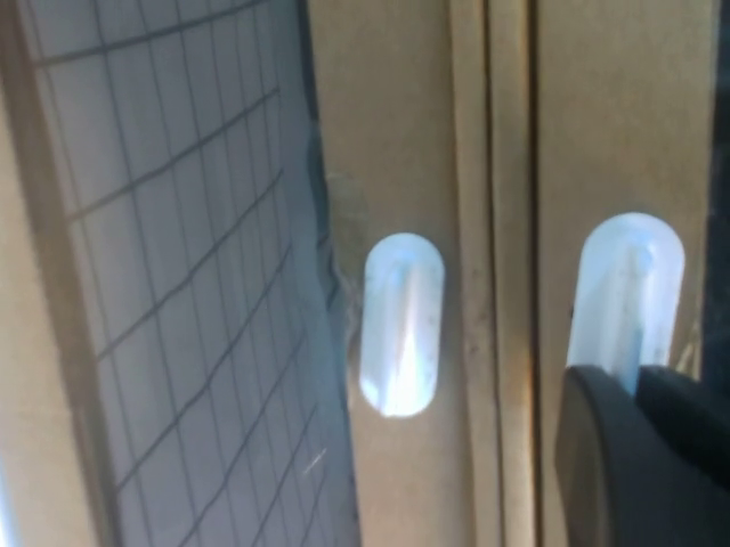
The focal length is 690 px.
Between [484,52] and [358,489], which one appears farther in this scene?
[358,489]

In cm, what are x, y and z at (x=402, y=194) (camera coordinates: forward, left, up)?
(13.6, -0.9, 1.7)

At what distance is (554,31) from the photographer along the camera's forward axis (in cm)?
12.0

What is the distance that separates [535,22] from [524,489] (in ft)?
0.299

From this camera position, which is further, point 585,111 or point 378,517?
point 378,517

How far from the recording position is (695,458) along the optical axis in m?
0.068

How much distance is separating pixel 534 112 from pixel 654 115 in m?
0.020

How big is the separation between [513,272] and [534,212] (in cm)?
1.2

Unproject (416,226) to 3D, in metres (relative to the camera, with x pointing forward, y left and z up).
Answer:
(0.137, -0.012, 0.011)

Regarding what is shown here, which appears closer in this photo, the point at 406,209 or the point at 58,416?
the point at 406,209

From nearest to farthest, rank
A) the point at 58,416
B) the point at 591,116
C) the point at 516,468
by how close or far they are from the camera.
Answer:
the point at 591,116, the point at 516,468, the point at 58,416

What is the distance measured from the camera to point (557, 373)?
0.441 feet

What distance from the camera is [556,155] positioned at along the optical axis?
125 mm

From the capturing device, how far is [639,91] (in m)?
0.119

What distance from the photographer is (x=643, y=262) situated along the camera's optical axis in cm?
11.9

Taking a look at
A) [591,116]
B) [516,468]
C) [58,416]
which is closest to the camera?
[591,116]

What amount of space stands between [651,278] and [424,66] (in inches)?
2.18

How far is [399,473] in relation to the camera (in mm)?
151

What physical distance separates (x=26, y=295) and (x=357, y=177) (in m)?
0.096

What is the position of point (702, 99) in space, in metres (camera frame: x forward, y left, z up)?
(0.117, -0.058, 0.031)

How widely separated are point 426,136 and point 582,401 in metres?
0.057

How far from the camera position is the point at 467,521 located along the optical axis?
0.489 feet

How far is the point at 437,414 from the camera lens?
145mm
